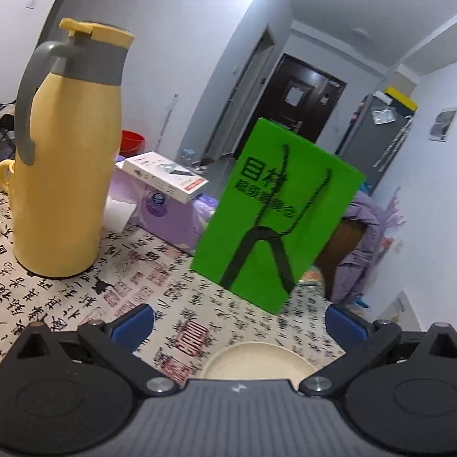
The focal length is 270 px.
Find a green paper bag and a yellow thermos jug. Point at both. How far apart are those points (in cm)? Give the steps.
Green paper bag: pixel (286, 197), depth ≈ 38.8 cm
Yellow thermos jug: pixel (67, 125), depth ≈ 21.7 cm
Difference in the image plane ≈ 25.0 cm
Depth difference = 38.8 - 21.7 = 17.1 cm
Total distance = √(difference in the image plane² + depth difference²) = √(25.0² + 17.1²) = 30.3 cm
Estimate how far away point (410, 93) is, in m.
2.680
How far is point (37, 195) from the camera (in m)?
0.238
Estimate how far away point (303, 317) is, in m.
0.499
